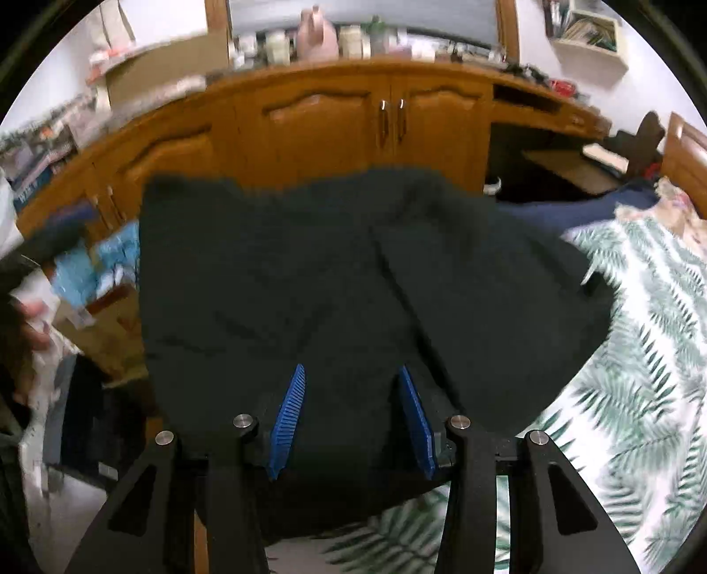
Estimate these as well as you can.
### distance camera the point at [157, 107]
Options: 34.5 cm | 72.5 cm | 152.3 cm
34.5 cm

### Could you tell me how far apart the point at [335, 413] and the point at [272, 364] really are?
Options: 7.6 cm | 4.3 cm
4.3 cm

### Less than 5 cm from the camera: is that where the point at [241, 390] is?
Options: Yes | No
No

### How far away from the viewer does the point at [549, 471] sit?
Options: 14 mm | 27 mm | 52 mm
52 mm

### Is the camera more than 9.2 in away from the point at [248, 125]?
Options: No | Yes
Yes

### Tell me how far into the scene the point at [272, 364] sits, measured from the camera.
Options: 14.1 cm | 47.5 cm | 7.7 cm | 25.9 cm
14.1 cm

